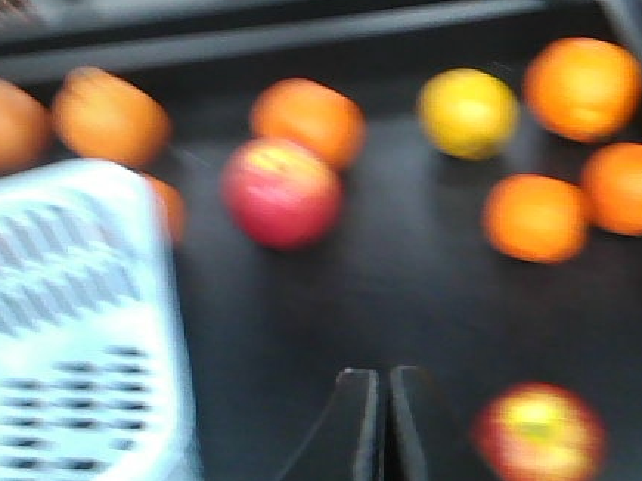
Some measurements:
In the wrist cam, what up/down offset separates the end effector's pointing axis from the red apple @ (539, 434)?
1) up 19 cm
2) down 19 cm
2
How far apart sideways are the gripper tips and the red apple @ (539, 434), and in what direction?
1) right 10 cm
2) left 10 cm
1
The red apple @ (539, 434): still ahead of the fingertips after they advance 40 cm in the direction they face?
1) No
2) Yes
1
